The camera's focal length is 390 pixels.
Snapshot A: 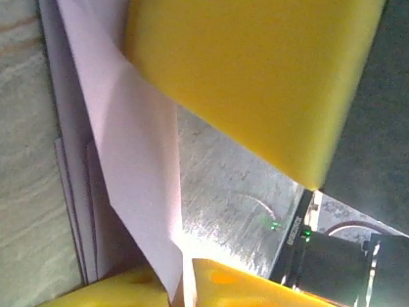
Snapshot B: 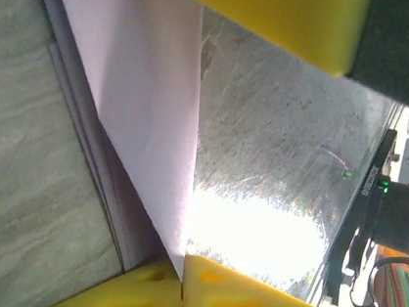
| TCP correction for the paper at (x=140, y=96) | 8 mm to the left, 47 mm up |
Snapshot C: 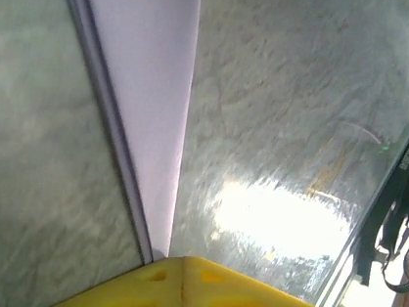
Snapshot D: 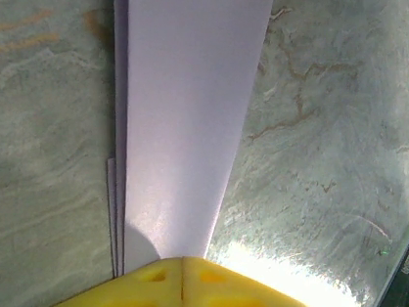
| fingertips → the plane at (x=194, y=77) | 49 mm |
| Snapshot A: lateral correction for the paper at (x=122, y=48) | left |
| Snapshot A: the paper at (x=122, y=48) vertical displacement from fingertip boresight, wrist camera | 55 mm up |
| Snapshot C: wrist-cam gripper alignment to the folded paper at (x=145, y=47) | 7 mm to the left, 56 mm up |
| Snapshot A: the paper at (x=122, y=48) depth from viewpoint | 73 mm |
